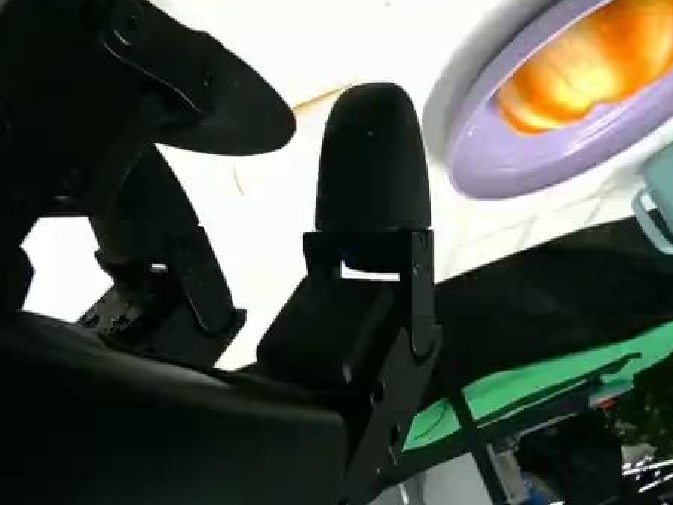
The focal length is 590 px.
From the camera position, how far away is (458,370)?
868 mm

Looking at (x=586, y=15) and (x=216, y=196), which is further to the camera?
(x=216, y=196)

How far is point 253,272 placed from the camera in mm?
454

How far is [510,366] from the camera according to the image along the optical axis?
873mm

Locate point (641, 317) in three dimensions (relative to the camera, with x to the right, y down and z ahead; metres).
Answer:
(0.490, 0.104, 0.913)

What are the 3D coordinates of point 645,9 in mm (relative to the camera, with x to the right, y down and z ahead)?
(145, -115, 271)

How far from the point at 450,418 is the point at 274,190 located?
0.67m

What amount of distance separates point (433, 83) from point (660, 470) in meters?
5.08

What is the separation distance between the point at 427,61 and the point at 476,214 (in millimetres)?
227

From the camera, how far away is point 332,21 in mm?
255

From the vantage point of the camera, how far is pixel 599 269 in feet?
3.11

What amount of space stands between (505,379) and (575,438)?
112.10 inches

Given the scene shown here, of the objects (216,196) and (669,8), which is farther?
(216,196)

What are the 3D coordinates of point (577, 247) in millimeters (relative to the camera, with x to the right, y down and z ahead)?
(405, -9, 964)

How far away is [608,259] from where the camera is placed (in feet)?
3.13

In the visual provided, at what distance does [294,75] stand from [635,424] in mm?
4267

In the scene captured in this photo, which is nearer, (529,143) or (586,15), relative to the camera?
(586,15)

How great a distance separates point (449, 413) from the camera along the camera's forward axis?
90.0 cm

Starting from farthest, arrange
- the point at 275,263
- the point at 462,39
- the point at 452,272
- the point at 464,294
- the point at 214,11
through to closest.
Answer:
the point at 464,294 → the point at 452,272 → the point at 275,263 → the point at 462,39 → the point at 214,11

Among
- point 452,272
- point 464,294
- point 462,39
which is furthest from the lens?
point 464,294

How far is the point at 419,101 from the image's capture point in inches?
12.89

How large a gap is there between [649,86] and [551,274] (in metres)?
0.59

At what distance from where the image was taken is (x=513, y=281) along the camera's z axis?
93.6cm
